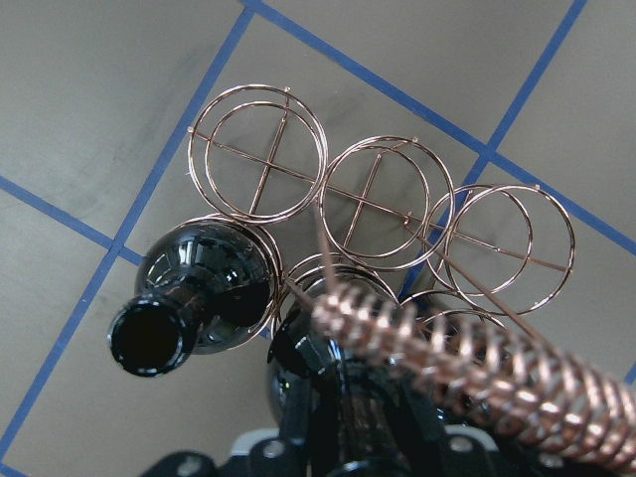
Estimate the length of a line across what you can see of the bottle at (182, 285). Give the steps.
True size ≈ 6.8 cm
Edges: (164, 236), (208, 352)
Size in pixels = √((208 − 164)² + (352 − 236)²) = 124 px
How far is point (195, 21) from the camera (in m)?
0.382
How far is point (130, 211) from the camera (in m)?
0.399
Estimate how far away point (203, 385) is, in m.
0.420
